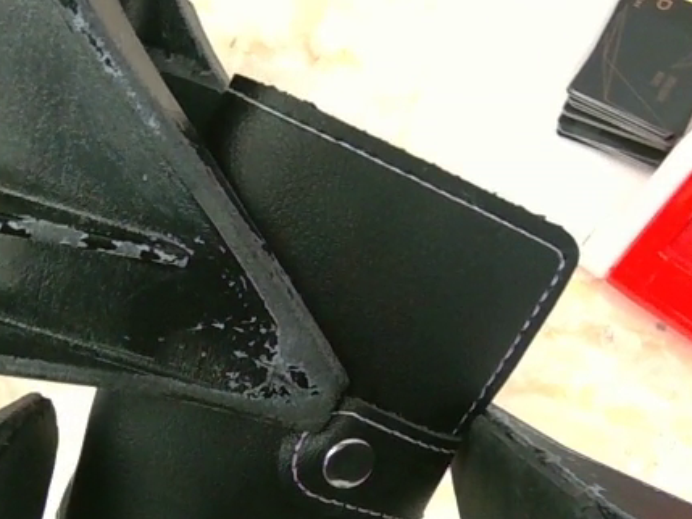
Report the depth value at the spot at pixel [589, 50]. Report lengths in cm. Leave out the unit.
40.3

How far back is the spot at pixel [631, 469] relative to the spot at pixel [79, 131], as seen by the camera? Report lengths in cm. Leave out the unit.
22.9

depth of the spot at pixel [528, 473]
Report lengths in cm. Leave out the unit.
10.7

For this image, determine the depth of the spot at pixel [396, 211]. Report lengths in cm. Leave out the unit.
11.8

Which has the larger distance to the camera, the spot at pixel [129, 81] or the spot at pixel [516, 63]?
spot at pixel [516, 63]

